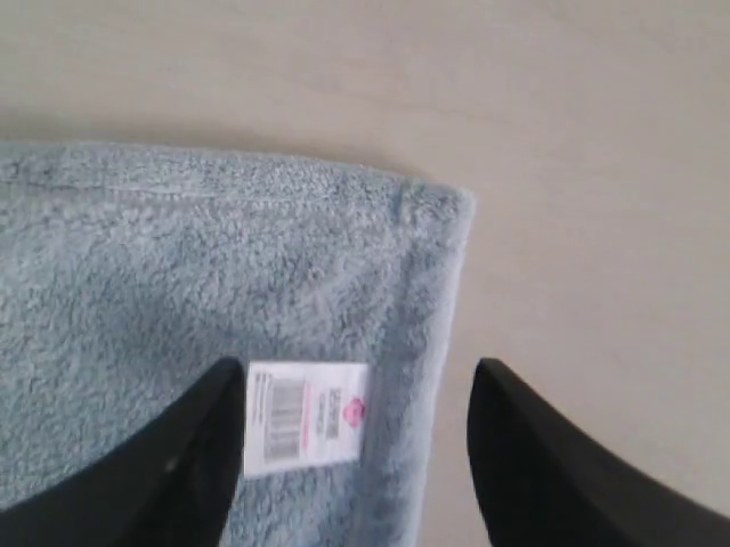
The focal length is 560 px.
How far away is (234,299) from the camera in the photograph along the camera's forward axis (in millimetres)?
183

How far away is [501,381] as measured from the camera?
0.345 feet

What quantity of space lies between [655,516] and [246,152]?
0.522 feet

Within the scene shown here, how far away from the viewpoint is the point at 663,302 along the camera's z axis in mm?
209

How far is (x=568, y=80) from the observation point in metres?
0.210

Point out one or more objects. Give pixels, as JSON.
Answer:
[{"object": "white barcode label", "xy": [305, 416]}, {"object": "towel", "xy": [171, 274]}]

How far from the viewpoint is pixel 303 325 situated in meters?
0.187

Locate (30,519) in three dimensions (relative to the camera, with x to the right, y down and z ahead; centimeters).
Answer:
(-3.7, 3.0, 6.2)

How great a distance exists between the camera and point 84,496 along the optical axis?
68mm

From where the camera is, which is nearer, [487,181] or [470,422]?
[470,422]

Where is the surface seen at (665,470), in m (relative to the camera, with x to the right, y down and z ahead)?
(0.110, 0.080, 0.207)

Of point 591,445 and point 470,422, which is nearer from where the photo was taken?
point 591,445

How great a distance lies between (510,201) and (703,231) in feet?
0.241

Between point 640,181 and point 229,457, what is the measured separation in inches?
6.98

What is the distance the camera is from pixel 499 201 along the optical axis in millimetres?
205

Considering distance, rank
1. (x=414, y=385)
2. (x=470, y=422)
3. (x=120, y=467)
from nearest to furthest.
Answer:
(x=120, y=467)
(x=470, y=422)
(x=414, y=385)

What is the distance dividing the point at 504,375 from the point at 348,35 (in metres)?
0.143

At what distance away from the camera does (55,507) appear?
6.5 centimetres
